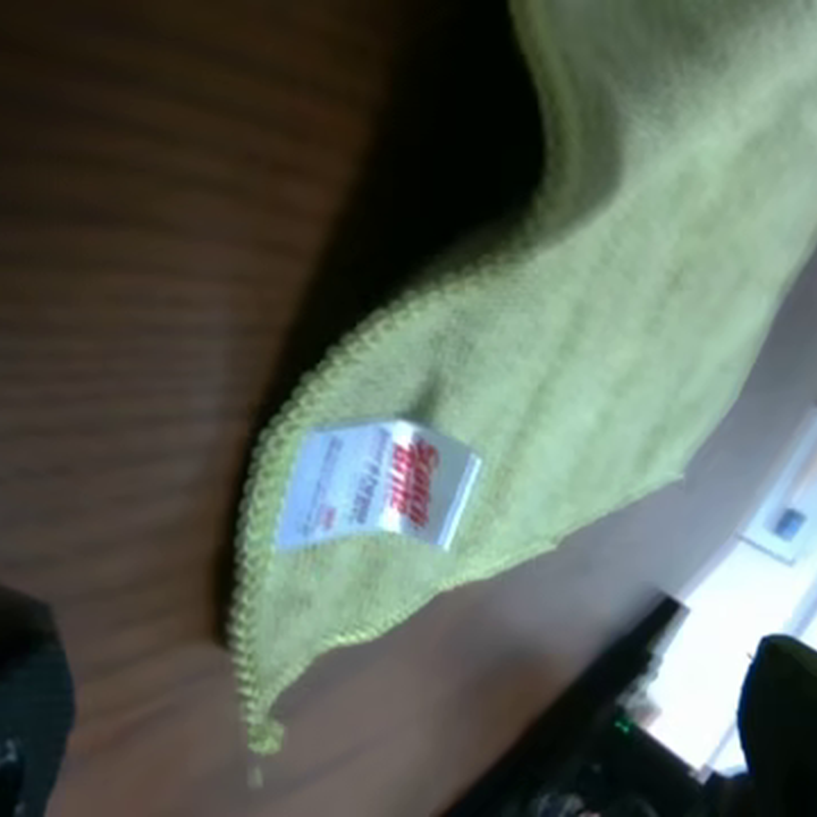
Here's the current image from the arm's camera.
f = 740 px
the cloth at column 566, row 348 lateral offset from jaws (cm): 4 to the right
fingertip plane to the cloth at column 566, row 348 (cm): 9
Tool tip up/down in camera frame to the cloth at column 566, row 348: up
